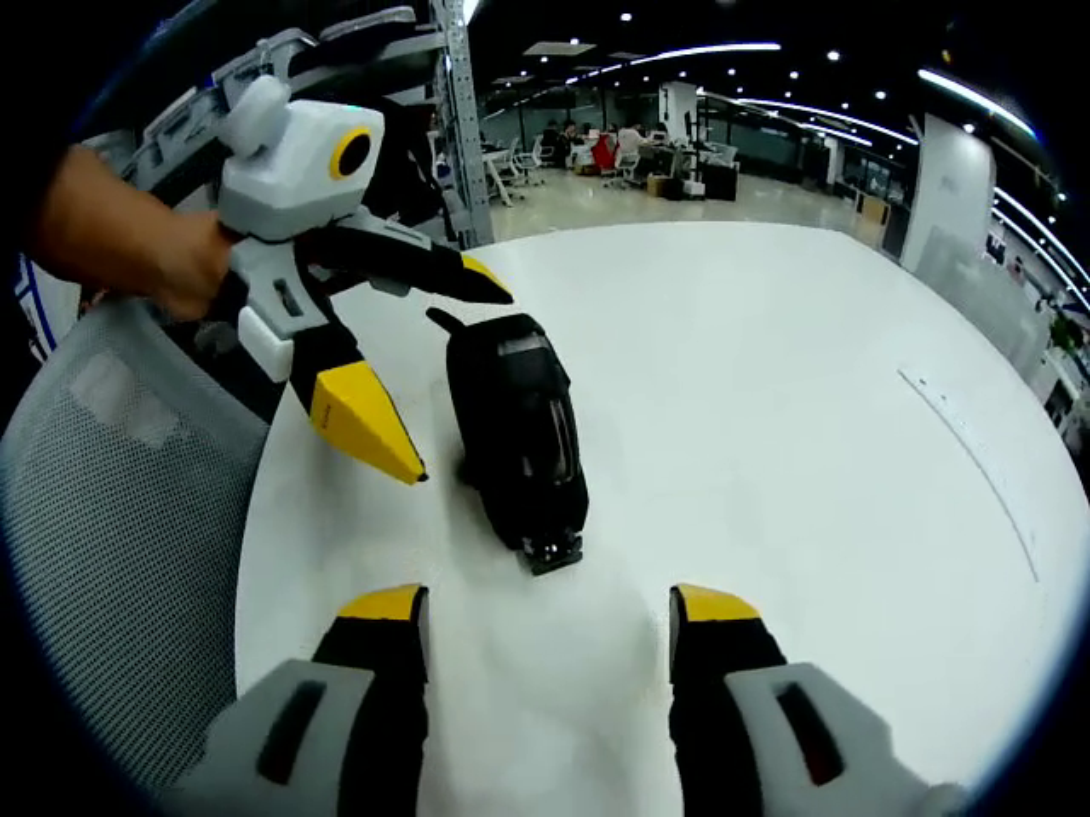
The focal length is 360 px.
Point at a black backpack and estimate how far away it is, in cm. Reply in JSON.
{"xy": [522, 429], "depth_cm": 13.2}
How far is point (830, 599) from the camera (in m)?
0.124
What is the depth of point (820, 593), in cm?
12.8
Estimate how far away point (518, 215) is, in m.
3.337
